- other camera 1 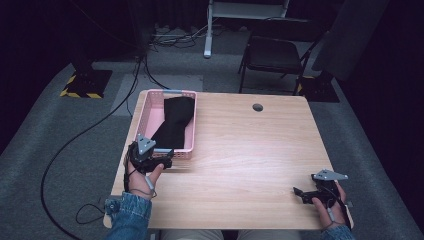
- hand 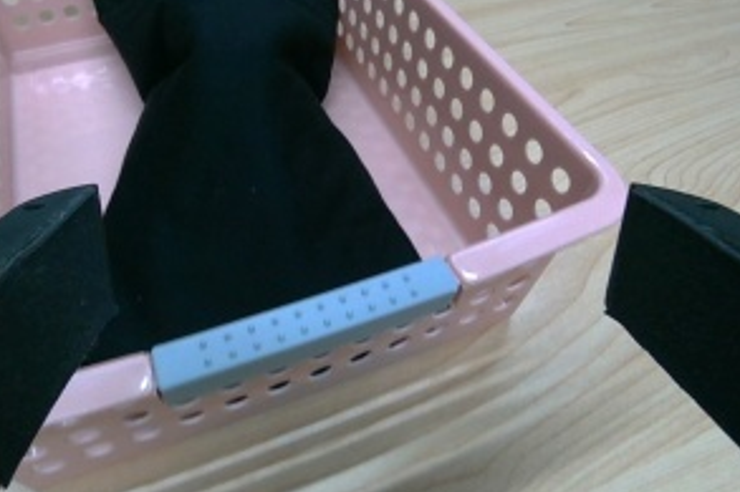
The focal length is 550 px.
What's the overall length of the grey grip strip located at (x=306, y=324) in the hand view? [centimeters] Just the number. 8.0
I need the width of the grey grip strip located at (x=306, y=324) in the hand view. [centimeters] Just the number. 1.5
